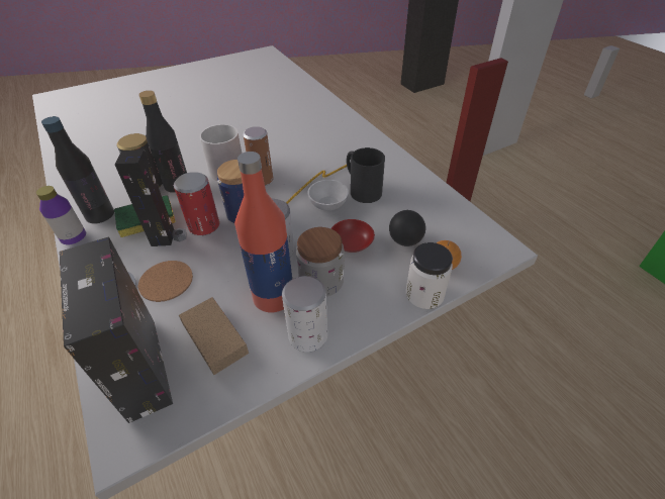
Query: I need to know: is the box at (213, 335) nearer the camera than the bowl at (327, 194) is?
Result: Yes
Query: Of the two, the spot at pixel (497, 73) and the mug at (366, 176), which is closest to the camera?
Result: The mug at (366, 176)
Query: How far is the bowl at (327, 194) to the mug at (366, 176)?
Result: Approx. 11.2cm
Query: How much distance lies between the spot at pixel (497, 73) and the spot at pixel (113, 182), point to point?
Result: Approx. 131.2cm
